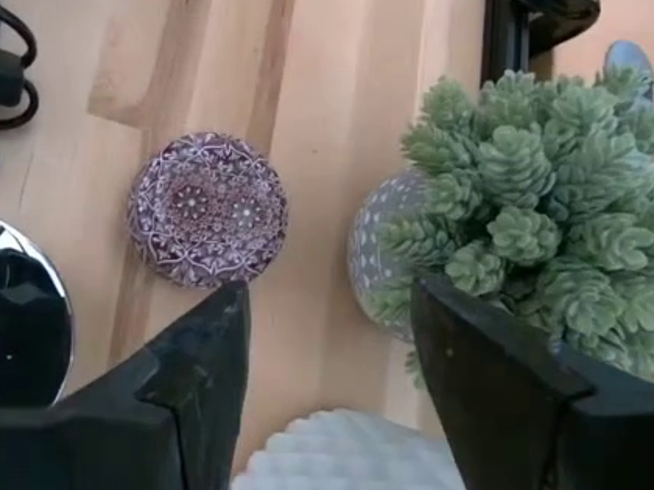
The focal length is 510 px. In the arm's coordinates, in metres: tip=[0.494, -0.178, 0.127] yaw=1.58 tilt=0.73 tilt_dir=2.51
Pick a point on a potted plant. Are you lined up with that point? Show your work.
Potted plant: at (545, 206)
Spot straight below the gripper: (165, 316)
Error right in the picture ≈ 0.094 m
Error up in the picture ≈ 0.035 m
Picture right, in the arm's axes = (cos(yaw), sin(yaw)) = (cos(1.58), sin(1.58)) = (-0.009, 1.000)
Picture up, in the arm's axes = (-sin(yaw), cos(yaw)) = (-1.000, -0.009)
Move = error right × picture right + error up × picture up = 0.094 × (-0.009, 1.000) + 0.035 × (-1.000, -0.009) = (-0.036, 0.094) m
Goal = tip + move = (0.494, -0.178) + (-0.036, 0.094) = (0.458, -0.084) m
Length of the move = √((-0.036)² + 0.094²) = 0.101 m
Lined up (within 0.02 m)? 0.101 ≥ 0.02, so no
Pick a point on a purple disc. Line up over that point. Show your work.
Purple disc: at (206, 206)
Spot straight below the gripper: (165, 316)
Error right in the picture ≈ 0.002 m
Error up in the picture ≈ 0.041 m
Picture right, in the arm's axes = (cos(yaw), sin(yaw)) = (cos(1.58), sin(1.58)) = (-0.009, 1.000)
Picture up, in the arm's axes = (-sin(yaw), cos(yaw)) = (-1.000, -0.009)
Move = error right × picture right + error up × picture up = 0.002 × (-0.009, 1.000) + 0.041 × (-1.000, -0.009) = (-0.041, 0.002) m
Goal = tip + move = (0.494, -0.178) + (-0.041, 0.002) = (0.453, -0.176) m
Length of the move = √((-0.041)² + 0.002²) = 0.041 m
Lined up before the move (within 0.02 m)? 0.041 ≥ 0.02, so no
